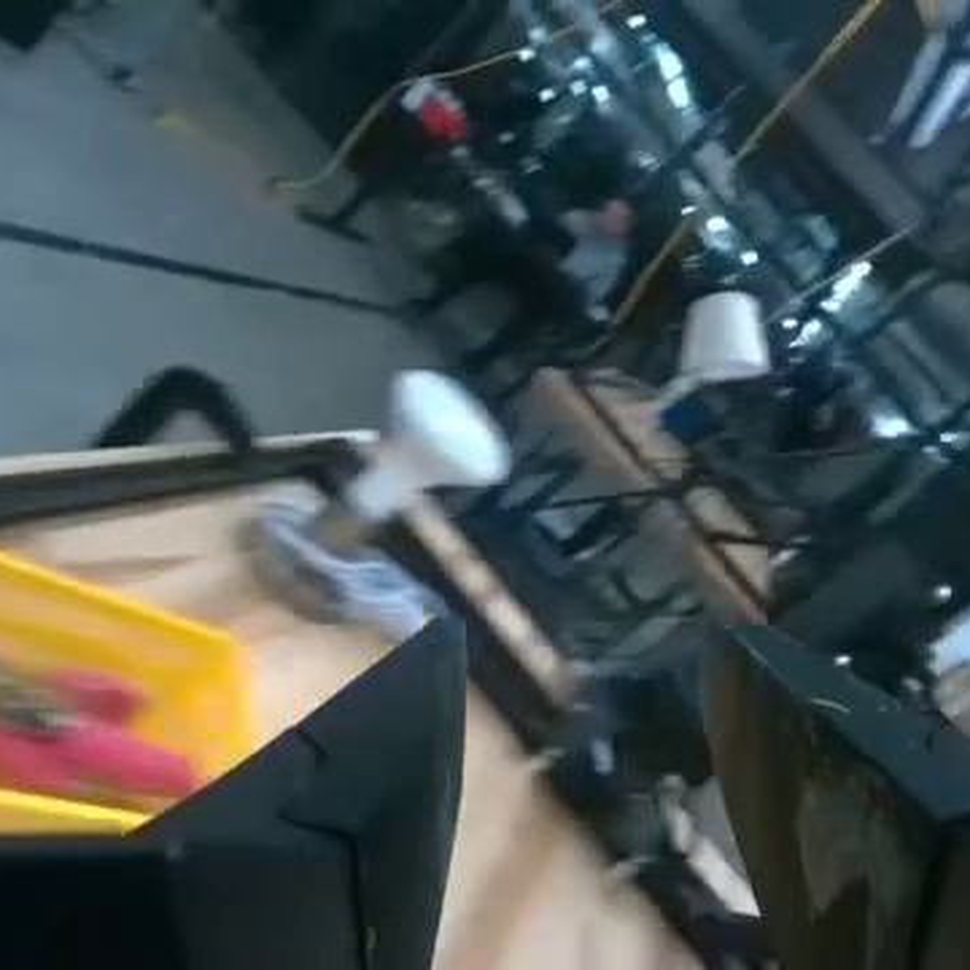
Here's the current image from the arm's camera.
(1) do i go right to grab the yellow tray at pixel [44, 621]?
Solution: no
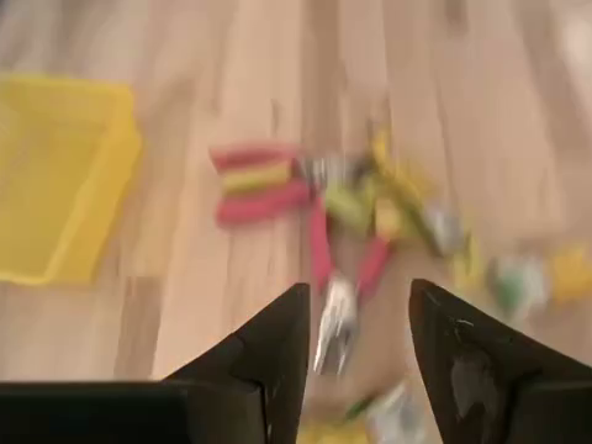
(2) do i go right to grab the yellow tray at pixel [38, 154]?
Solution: no
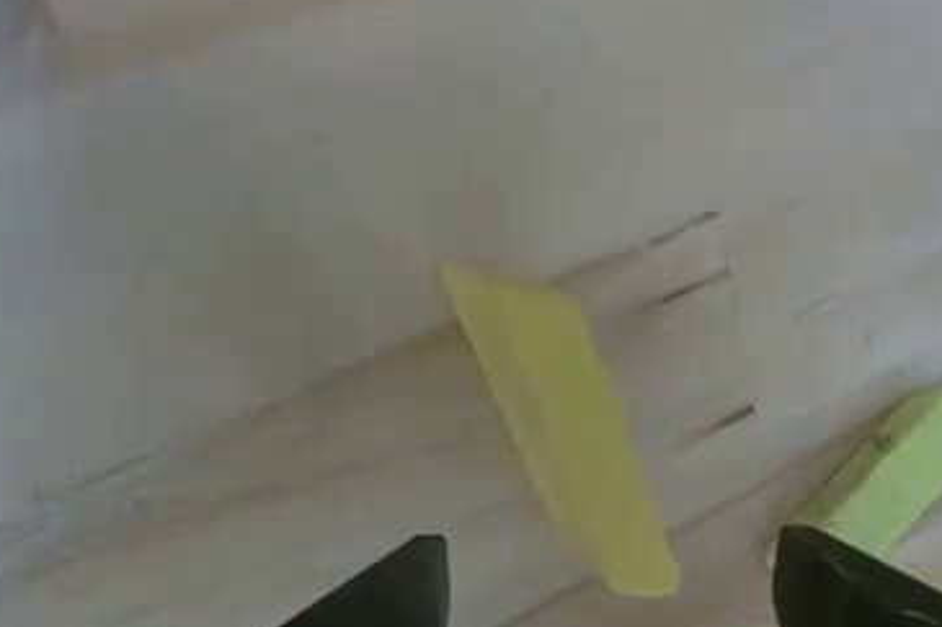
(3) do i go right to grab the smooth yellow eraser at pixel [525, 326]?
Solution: no
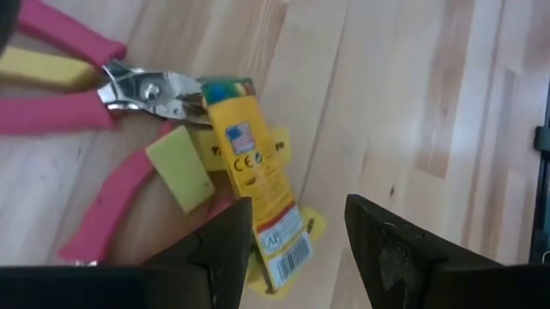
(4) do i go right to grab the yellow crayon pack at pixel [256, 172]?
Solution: no
